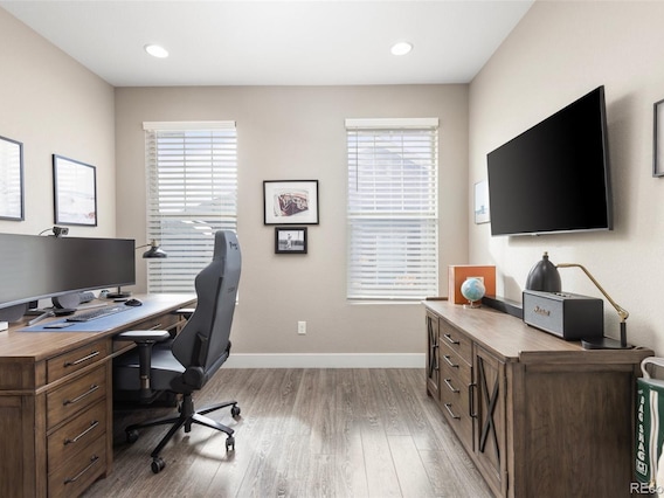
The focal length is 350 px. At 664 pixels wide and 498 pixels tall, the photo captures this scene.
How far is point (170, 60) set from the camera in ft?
9.74

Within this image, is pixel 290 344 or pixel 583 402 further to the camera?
pixel 290 344

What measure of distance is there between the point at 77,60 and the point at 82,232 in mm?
1472

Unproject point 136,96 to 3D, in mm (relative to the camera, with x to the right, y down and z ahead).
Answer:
(-1961, -1528, 3458)

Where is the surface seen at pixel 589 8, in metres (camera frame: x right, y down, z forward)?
(1.34, -1.25, 1.79)

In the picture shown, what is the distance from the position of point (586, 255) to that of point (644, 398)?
0.78m

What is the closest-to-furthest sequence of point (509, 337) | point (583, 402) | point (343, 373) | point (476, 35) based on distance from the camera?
point (583, 402)
point (509, 337)
point (476, 35)
point (343, 373)

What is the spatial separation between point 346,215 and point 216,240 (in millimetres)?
1751

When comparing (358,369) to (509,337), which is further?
(358,369)

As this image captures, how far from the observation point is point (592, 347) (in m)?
1.43

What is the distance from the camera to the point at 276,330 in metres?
3.47

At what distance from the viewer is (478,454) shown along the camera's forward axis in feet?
5.92

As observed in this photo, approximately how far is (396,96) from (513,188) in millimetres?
1668

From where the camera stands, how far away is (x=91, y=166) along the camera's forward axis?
3.14 meters

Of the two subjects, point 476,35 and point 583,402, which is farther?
point 476,35

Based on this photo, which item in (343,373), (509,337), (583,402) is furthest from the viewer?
(343,373)

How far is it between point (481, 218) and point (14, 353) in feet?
10.6

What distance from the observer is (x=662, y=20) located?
1392 mm

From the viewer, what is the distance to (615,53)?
5.40ft

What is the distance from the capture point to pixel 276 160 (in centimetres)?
345

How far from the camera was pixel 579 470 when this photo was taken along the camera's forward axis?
1.42 m

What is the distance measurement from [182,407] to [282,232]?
177cm

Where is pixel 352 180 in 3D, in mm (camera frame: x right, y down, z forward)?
(206, -691, 3484)
